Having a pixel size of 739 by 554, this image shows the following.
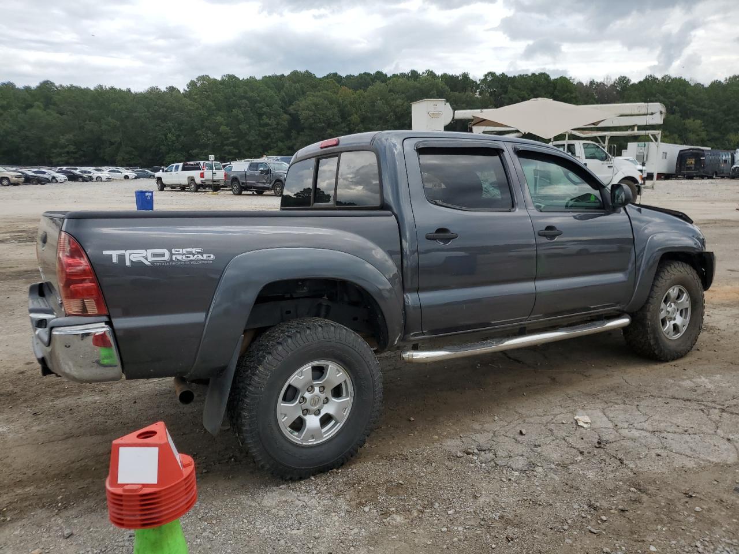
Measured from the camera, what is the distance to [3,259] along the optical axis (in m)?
10.7

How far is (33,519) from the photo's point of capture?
111 inches

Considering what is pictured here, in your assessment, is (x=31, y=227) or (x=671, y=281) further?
(x=31, y=227)

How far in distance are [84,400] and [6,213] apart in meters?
20.4

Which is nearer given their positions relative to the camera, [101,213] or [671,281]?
[101,213]

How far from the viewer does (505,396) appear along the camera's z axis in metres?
4.33

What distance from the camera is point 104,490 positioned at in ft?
10.2

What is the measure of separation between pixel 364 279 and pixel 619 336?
12.2 ft

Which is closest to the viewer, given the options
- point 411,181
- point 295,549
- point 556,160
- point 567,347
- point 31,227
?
point 295,549

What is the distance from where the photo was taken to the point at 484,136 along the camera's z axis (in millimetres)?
4059

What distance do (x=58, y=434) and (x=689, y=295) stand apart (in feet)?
16.6

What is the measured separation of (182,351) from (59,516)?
103cm

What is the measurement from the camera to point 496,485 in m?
3.06

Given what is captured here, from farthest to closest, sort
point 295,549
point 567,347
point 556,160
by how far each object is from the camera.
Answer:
1. point 567,347
2. point 556,160
3. point 295,549

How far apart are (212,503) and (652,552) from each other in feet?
6.93

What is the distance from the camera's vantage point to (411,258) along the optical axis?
3525mm

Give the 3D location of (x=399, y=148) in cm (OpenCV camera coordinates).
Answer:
(20, -84, 370)

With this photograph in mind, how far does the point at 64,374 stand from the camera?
268 cm

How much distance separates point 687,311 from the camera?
16.4ft

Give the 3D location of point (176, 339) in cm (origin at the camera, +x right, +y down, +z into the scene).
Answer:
(-96, 31, 281)

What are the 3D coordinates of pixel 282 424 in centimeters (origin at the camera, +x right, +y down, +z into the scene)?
(-47, 79, 306)

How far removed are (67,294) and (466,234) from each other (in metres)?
2.33

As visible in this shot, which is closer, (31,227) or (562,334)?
(562,334)
